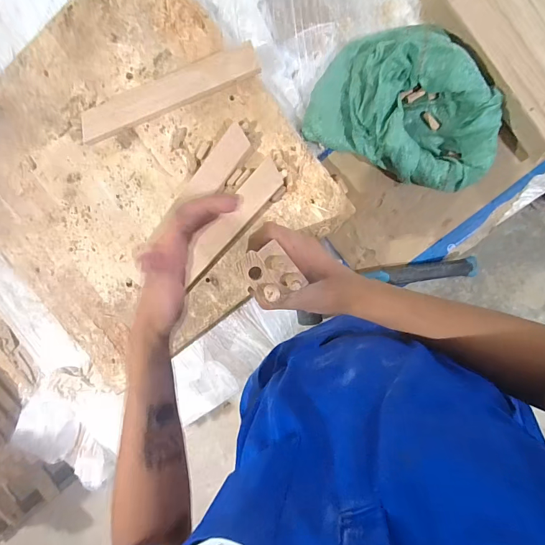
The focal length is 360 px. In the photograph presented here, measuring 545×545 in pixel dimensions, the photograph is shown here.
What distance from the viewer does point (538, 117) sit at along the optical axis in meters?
0.584

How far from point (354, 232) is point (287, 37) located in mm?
368

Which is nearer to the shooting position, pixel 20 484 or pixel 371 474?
pixel 371 474

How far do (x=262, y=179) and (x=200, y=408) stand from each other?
474 millimetres

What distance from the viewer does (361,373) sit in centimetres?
34.1

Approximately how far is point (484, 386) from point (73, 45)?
0.818 m

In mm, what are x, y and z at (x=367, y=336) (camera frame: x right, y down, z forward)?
(110, 75, 412)

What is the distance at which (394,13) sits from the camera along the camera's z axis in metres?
0.657

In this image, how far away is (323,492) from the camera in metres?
0.233

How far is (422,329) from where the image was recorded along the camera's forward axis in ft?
1.273

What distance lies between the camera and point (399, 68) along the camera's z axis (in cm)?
60.9

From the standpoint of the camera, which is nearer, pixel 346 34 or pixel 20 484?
pixel 346 34

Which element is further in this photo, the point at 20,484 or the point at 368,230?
the point at 20,484

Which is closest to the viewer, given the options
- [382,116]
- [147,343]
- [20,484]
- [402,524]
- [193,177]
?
[402,524]

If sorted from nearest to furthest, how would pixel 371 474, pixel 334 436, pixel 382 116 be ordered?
1. pixel 371 474
2. pixel 334 436
3. pixel 382 116

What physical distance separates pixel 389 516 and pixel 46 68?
0.837 meters

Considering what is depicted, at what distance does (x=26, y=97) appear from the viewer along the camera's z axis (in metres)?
0.685

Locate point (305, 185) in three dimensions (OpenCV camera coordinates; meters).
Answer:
(0.059, -0.153, 0.658)

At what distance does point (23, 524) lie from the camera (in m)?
1.724

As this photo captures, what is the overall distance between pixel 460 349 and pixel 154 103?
0.628 meters

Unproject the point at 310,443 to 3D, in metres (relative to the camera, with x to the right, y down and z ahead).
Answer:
(0.031, 0.139, 0.287)

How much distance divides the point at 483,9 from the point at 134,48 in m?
0.580

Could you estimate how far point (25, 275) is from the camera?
28.95 inches
